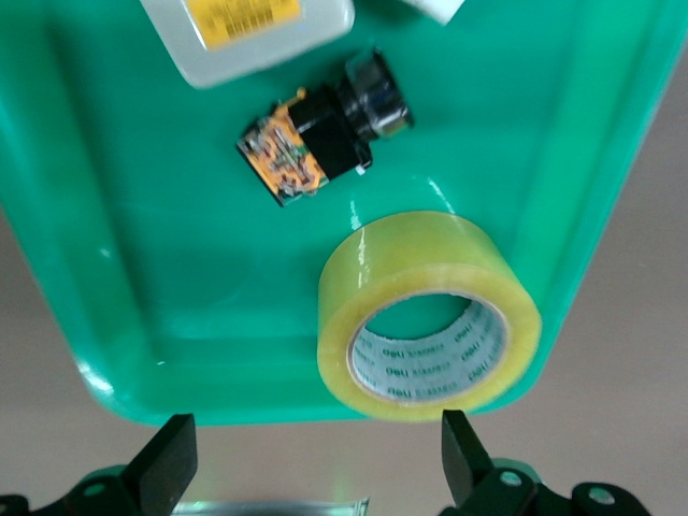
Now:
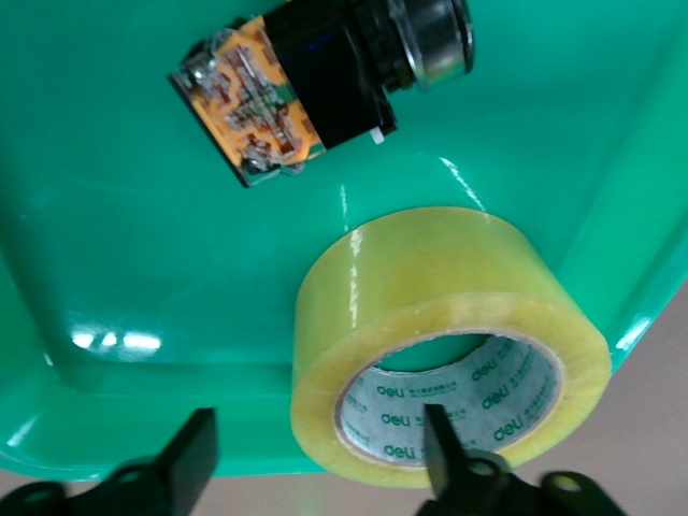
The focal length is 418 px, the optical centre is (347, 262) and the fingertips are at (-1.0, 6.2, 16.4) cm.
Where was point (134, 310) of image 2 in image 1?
[206, 298]
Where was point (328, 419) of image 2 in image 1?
[343, 362]
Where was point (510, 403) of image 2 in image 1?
[479, 353]
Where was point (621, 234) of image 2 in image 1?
[548, 223]
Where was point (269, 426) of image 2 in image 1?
[305, 385]
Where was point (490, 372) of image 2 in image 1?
[467, 334]
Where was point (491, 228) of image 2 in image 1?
[449, 223]
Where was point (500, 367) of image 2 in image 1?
[473, 328]
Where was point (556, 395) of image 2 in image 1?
[505, 340]
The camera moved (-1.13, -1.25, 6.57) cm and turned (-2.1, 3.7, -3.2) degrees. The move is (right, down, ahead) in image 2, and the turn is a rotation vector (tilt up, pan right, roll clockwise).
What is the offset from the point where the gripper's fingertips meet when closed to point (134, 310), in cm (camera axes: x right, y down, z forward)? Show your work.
In image 1: (206, 298)
Lens distortion: small
Corrected for the turn = (206, 298) rotated by (2.1, -3.7, 3.2) degrees = (174, 274)
Disparity in x = 174 - 134 = 40 px
Pixels from centre = 174 - 347 = -173 px
Depth = (focal length × move right - pixels from centre × move ahead) / disparity = (418 × (-1.13) - (-173) × 6.57) / 40 = (-472.34 - (-1136.61)) / 40 = 664.27 / 40 = 16.6 cm
Right of the camera = (x - centre x) × depth / focal length = (134 - 347) × 16.6 / 418 = -8.5 cm
Down from the camera = (y - centre y) × depth / focal length = (310 - 262) × 16.6 / 418 = 1.9 cm
Offset = (right, down, depth) - fingertips = (-8.5, 1.9, 16.6) - (-1.0, 6.2, 16.4) = (-7.5, -4.3, 0.2) cm
Would the fingertips close on that exact spot? no
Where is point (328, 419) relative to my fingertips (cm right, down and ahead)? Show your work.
In image 1: (343, 362)
Lens distortion: small
Corrected for the turn = (343, 362) rotated by (2.1, -3.7, 3.2) degrees = (311, 345)
Disparity in y = 345 - 419 = -74 px
Pixels from centre = 345 - 262 = 83 px
Depth = (focal length × move down - pixels from centre × move ahead) / disparity = (418 × (-1.25) - 83 × 6.57) / (-74) = (-522.5 - 545.31) / (-74) = -1067.81 / (-74) = 14.4 cm
Right of the camera = (x - centre x) × depth / focal length = (328 - 347) × 14.4 / 418 = -0.7 cm
Down from the camera = (y - centre y) × depth / focal length = (419 - 262) × 14.4 / 418 = 5.4 cm
Offset = (right, down, depth) - fingertips = (-0.7, 5.4, 14.4) - (-1.0, 6.2, 16.4) = (0.3, -0.8, -2.0) cm
Would the fingertips close on that exact spot? yes
